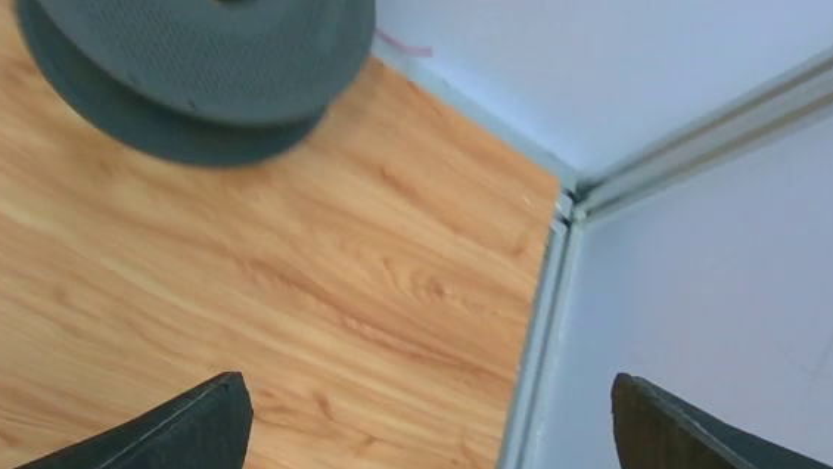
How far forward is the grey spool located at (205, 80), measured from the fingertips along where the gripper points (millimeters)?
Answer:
228
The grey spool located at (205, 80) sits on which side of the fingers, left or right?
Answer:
left
